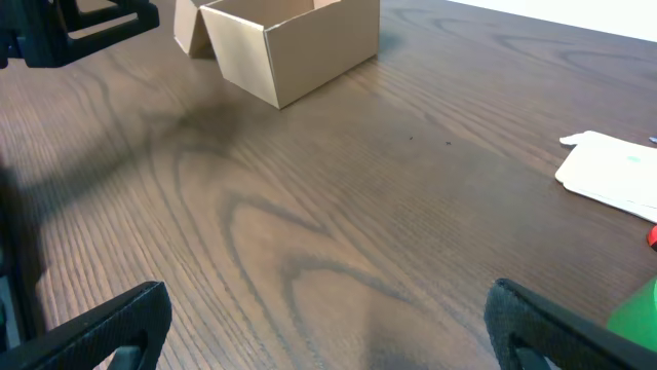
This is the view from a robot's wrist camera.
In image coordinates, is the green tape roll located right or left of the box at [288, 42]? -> right
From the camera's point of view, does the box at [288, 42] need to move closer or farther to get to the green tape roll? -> closer
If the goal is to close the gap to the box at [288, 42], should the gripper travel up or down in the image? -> up
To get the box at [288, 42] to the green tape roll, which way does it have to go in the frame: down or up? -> down
